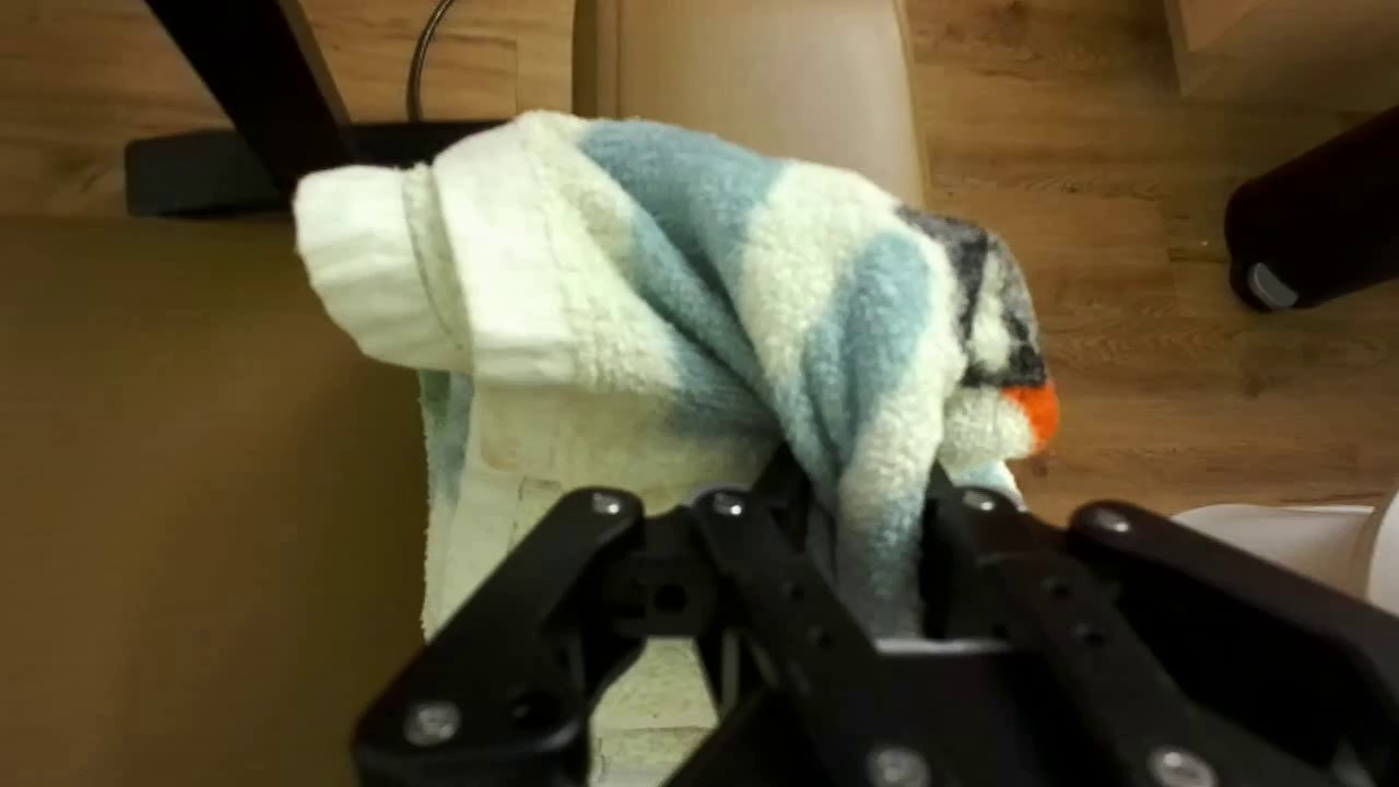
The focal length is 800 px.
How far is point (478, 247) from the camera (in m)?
0.15
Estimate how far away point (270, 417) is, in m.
0.39
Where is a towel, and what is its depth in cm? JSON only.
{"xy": [678, 285], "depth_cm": 15.1}
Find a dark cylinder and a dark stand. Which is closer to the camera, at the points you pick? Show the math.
Dark cylinder: pixel (1317, 220), depth ≈ 102.4 cm
Dark stand: pixel (253, 100), depth ≈ 63.2 cm
Compare the depths: 63.2 < 102.4
Closer: dark stand
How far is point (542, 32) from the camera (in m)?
0.96
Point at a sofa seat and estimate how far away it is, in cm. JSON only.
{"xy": [165, 493], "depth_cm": 37.5}
